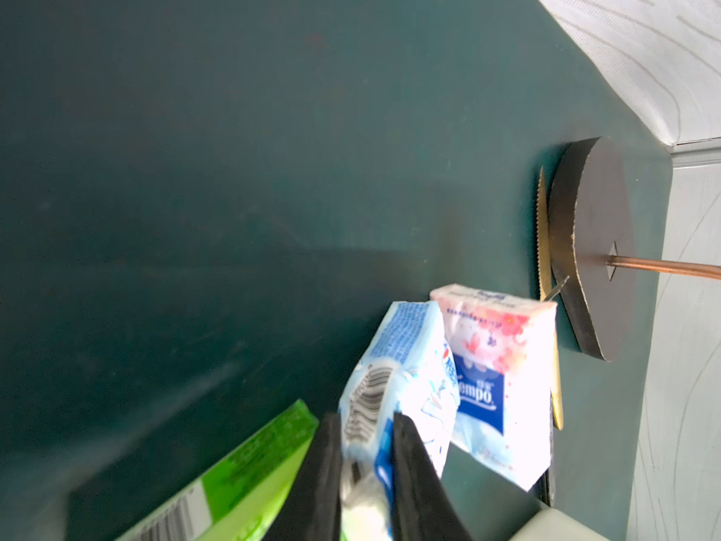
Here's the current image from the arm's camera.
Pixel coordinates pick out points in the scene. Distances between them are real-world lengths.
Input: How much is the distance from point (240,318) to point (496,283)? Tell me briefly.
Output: About 15.7cm.
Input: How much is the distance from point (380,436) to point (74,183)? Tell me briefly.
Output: About 9.7cm.
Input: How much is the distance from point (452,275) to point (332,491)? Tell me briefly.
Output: About 12.1cm.
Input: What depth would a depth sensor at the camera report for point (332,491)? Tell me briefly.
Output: Looks like 6.8cm.
